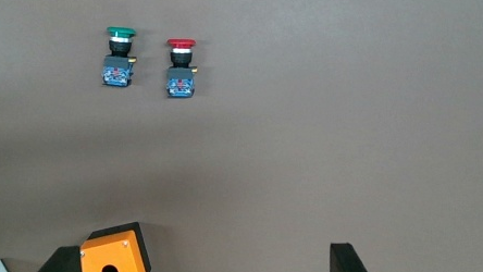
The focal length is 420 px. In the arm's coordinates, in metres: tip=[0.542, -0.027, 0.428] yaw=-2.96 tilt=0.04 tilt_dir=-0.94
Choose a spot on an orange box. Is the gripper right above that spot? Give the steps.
Orange box: at (116, 266)
Going straight down, the gripper lands at: (229, 116)
Gap right in the image: about -0.148 m
Gap up in the image: about -0.189 m
Image right, in the arm's axes = (cos(yaw), sin(yaw)) = (cos(-2.96), sin(-2.96)) = (-0.984, -0.181)
Image up, in the arm's axes = (-sin(yaw), cos(yaw)) = (0.181, -0.984)
Move = gap right * image right + gap up * image up = -0.148 * (-0.984, -0.181) + (-0.189) * (0.181, -0.984) = (0.111, 0.213) m
New position = tip + move = (0.542, -0.027) + (0.111, 0.213) = (0.653, 0.186) m
Distance to move = sqrt(0.111^2 + 0.213^2) = 0.240 m
Lined up (within 0.02 m)? 0.240 >= 0.02, so no
